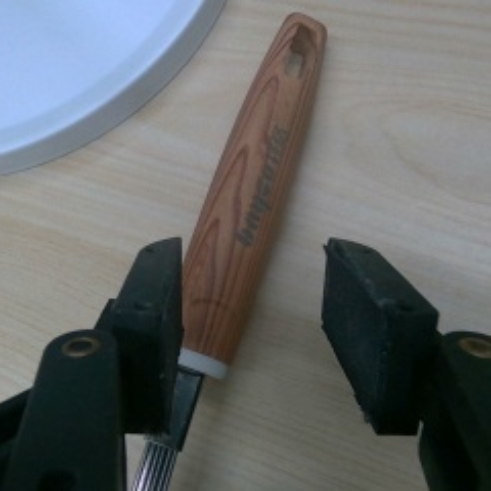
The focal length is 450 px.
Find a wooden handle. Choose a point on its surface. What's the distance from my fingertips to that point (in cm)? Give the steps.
Where the fingertips would meet: at (250, 279), depth ≈ 11.2 cm
Wooden handle: at (236, 228), depth ≈ 12.4 cm
Forward = object depth - fingertip depth = 12.4 - 11.2 = 1.2 cm
Right of the fingertips ≈ -0.3 cm
Down from the fingertips ≈ -1.3 cm
Straight-line distance = √(forward² + right² + down²) = √(1.2² + (-0.3)² + (-1.3)²) = 1.8 cm
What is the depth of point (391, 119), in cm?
14.7
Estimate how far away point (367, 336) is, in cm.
7.8
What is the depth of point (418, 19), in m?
0.156
